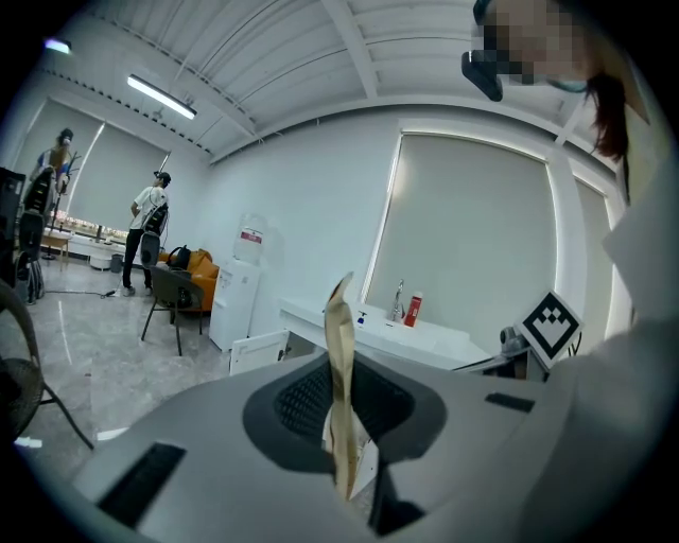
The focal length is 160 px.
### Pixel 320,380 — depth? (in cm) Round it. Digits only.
8

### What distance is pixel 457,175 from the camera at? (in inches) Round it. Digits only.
42

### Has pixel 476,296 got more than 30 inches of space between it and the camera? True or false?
True

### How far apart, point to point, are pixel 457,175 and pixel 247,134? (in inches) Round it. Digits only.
116

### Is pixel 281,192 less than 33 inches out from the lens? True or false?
False

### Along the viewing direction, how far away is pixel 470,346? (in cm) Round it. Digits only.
69

